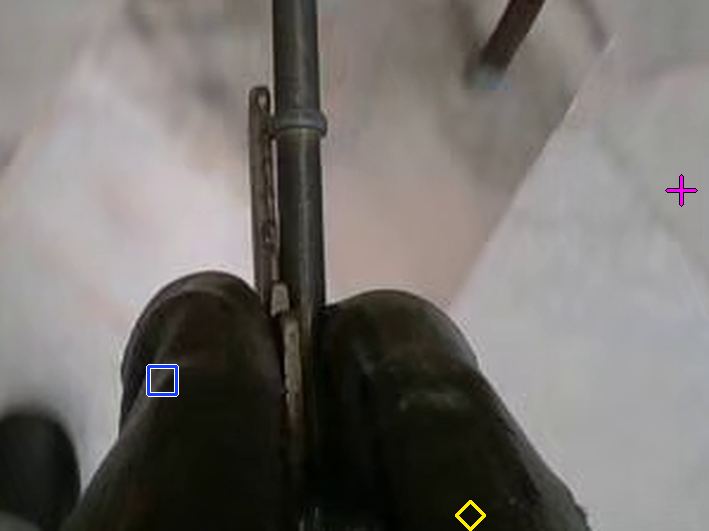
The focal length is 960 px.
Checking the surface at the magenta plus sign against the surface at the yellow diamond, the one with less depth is the surface at the yellow diamond.
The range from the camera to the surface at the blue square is 7.3 cm.
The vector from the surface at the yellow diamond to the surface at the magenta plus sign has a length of 71.0 cm.
